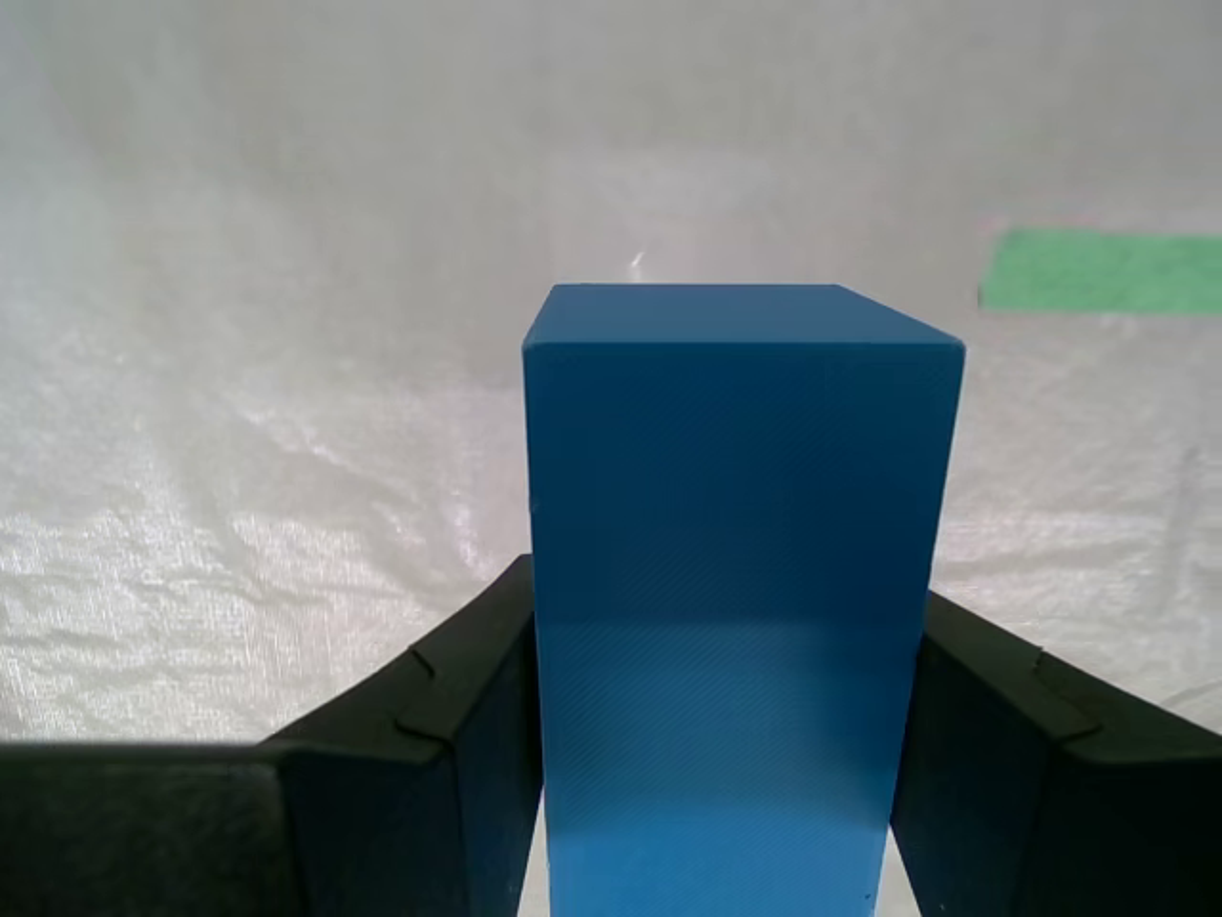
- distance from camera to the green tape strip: 0.188m
